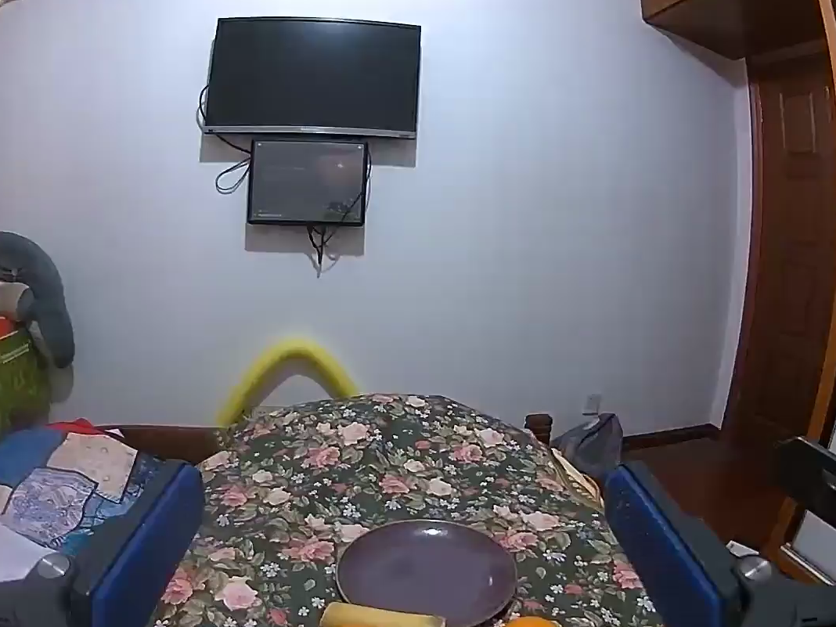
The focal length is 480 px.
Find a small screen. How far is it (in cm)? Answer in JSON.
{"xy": [308, 181], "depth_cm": 152.0}
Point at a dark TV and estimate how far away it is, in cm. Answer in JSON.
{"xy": [315, 77], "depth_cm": 146.2}
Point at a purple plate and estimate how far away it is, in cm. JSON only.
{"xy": [426, 574], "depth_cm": 49.0}
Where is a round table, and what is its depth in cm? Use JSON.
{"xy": [326, 496], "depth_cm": 66.9}
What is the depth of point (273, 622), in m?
0.388
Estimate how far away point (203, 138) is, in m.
1.492
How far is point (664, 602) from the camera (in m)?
0.078
